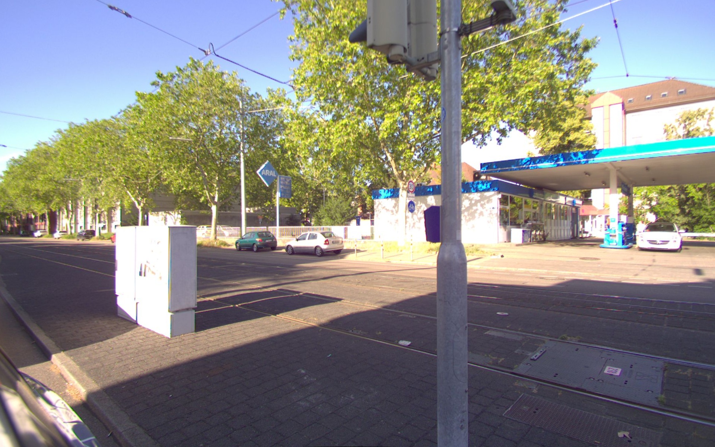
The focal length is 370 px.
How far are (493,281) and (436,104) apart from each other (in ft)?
28.0

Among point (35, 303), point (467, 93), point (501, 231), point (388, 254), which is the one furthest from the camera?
point (501, 231)

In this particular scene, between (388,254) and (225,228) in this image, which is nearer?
(388,254)

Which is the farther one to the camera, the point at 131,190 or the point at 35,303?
the point at 131,190

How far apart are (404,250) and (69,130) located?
52197 mm

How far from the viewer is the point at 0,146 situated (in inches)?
757

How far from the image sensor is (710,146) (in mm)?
16377

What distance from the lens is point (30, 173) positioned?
198 ft

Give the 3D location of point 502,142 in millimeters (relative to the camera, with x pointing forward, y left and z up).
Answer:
(20545, -8308, 4293)

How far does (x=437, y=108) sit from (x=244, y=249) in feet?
86.7

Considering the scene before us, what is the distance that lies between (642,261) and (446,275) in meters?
9.75

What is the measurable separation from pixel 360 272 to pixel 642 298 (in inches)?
272

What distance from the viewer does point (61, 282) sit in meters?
10.2

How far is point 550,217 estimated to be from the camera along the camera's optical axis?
1271 inches

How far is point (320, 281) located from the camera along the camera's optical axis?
9.62m

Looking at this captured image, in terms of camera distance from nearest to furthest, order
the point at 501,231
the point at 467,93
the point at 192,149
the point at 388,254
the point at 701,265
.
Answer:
the point at 467,93 → the point at 701,265 → the point at 388,254 → the point at 501,231 → the point at 192,149

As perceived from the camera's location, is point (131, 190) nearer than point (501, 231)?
No

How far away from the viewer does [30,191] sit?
5976 centimetres

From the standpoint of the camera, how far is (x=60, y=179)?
53.1 meters

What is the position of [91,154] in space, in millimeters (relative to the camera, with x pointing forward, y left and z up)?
(39833, 27916, 7072)

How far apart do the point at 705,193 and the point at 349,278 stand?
1644 inches

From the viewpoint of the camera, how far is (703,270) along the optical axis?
12102 mm

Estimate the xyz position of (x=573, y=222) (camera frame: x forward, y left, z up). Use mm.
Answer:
(38524, -22943, -9)
